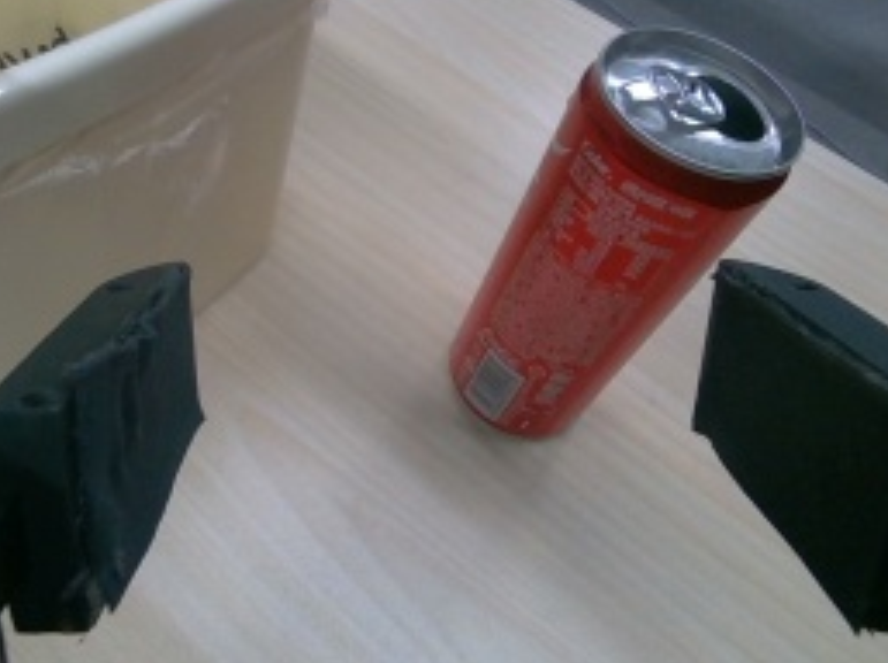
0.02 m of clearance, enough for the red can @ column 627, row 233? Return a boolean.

false

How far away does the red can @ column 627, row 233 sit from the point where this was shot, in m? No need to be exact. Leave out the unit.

0.19

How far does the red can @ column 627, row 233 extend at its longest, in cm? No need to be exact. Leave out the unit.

15

